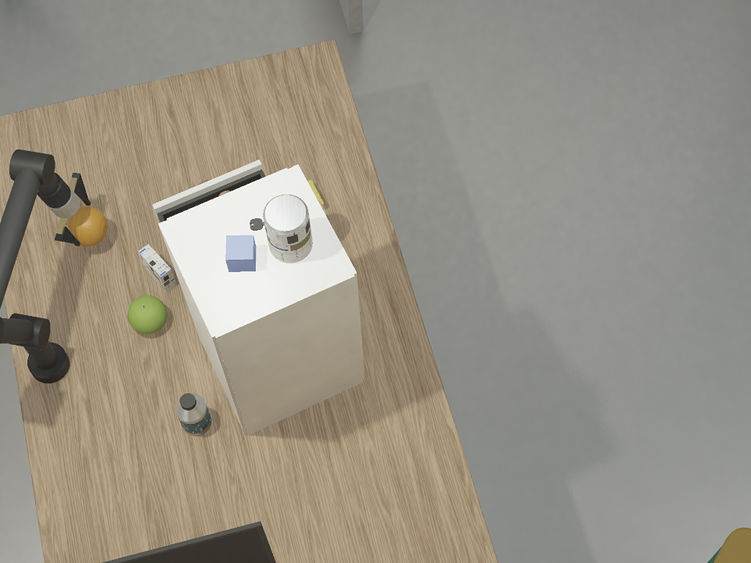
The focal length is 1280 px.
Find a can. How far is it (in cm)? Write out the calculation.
Position in the image: (288, 228)
Opposite edges: (266, 232), (310, 225)
Apparent size = sqrt((310 - 266)^2 + (232 - 225)^2) = 45 px
True size ≈ 7.2 cm
Distance from the camera = focal length * true size / apparent size = 1280 * 7.2 / 45 = 204.8 cm
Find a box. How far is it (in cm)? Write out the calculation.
Position in the image: (157, 268)
Opposite edges: (141, 249), (174, 287)
Apparent size = sqrt((174 - 141)^2 + (287 - 249)^2) = 50 px
True size ≈ 10.5 cm
Distance from the camera = focal length * true size / apparent size = 1280 * 10.5 / 50 = 268.8 cm
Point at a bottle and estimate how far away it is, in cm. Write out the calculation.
Position in the image: (193, 414)
Opposite edges: (179, 421), (206, 407)
Apparent size = sqrt((206 - 179)^2 + (421 - 407)^2) = 30 px
True size ≈ 5.7 cm
Distance from the camera = focal length * true size / apparent size = 1280 * 5.7 / 30 = 243.2 cm
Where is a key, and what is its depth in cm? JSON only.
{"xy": [256, 224], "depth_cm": 216.7}
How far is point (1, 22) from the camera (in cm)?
379.8
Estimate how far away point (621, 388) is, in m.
3.247
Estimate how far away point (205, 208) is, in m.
2.186
